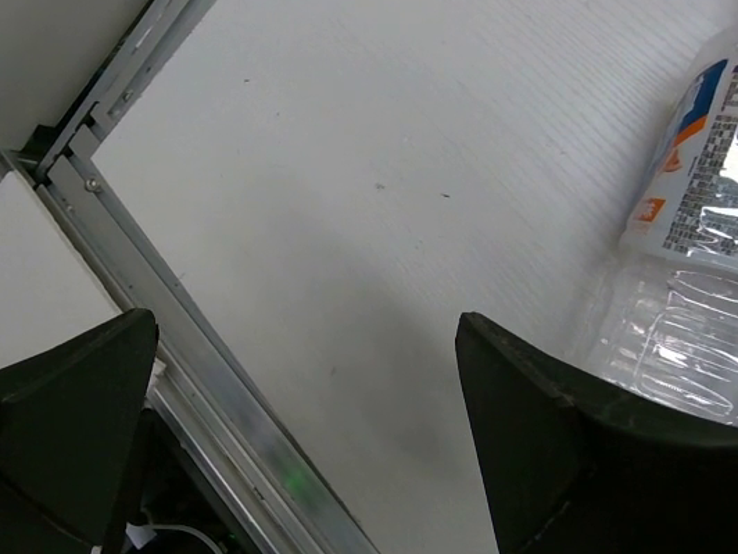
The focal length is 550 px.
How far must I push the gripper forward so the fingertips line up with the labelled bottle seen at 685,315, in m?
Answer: 0.027 m
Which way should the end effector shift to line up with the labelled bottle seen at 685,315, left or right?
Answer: right
